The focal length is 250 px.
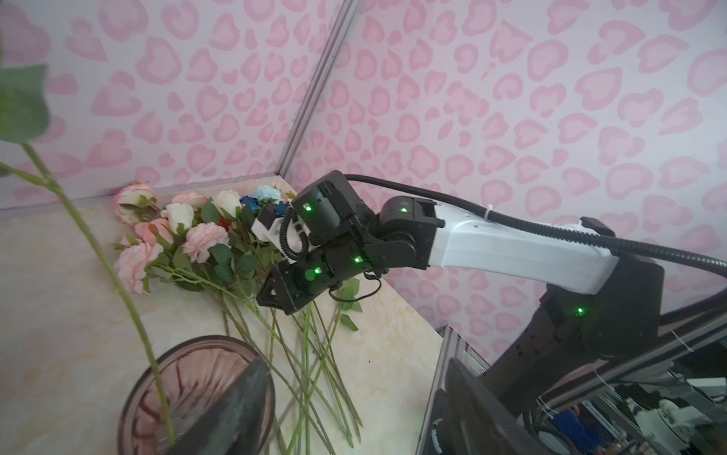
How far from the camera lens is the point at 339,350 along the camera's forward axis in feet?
1.717

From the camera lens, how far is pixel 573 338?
289mm

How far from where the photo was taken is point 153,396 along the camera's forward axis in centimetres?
17.9

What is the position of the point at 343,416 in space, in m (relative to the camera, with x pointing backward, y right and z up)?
(-0.431, -0.018, -0.299)

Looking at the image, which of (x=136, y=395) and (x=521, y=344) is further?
(x=521, y=344)

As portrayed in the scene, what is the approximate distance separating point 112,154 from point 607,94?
3.158 ft

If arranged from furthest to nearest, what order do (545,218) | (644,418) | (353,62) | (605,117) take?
(644,418) > (353,62) > (545,218) > (605,117)

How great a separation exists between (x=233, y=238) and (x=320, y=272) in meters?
0.286

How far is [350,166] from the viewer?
0.804 meters

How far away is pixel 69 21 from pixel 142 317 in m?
0.388

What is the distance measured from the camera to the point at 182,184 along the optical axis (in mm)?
626

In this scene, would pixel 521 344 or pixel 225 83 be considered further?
pixel 225 83

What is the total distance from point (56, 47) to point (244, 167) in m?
0.432

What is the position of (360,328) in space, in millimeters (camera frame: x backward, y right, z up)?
(-592, 15, -219)

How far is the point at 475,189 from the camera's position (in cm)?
66.2

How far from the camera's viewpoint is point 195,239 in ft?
1.416

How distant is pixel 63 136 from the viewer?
398 millimetres
